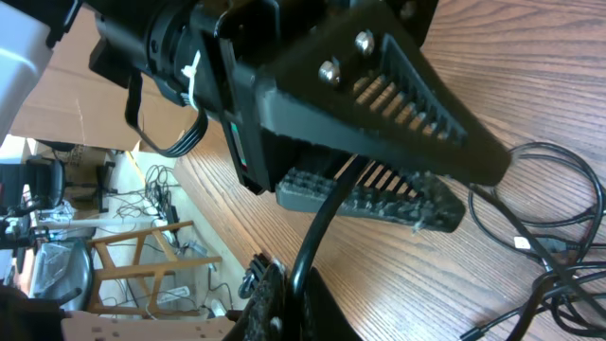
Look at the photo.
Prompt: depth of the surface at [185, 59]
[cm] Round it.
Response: About 13 cm.

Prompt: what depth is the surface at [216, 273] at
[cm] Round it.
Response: Estimated at 203 cm.

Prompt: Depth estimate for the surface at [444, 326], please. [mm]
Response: Roughly 359 mm.

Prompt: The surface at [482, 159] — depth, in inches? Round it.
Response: Maybe 4 in.

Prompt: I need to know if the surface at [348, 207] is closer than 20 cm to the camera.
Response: Yes.

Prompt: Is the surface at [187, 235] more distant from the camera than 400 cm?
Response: No.

